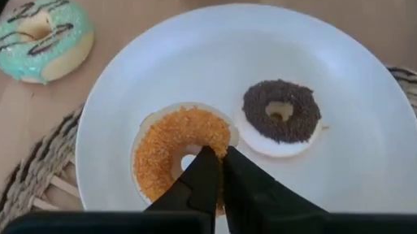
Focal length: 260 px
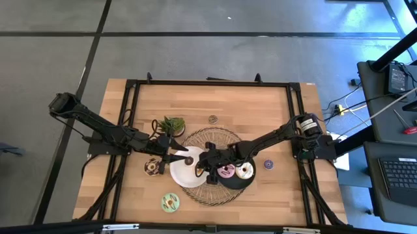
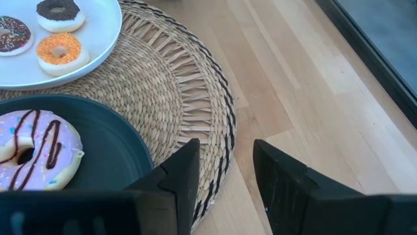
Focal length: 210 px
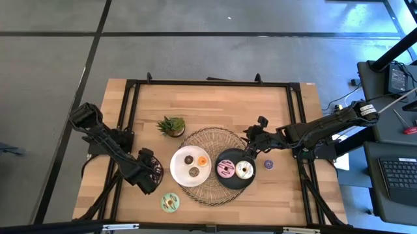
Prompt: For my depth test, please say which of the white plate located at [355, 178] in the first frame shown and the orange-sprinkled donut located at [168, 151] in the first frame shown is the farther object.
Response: the white plate

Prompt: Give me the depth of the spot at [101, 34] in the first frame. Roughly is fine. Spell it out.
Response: twenty-four centimetres

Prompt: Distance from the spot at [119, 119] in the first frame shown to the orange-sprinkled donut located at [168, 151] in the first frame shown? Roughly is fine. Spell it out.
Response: eight centimetres

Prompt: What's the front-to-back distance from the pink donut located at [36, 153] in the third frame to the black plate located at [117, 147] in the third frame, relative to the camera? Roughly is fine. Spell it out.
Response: four centimetres

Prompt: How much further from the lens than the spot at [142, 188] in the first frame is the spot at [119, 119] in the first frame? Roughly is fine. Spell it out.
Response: seven centimetres

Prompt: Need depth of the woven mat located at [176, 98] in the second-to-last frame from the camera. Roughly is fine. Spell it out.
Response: twenty-six centimetres

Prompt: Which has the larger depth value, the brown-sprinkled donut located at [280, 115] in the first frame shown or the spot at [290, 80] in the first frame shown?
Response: the spot at [290, 80] in the first frame shown

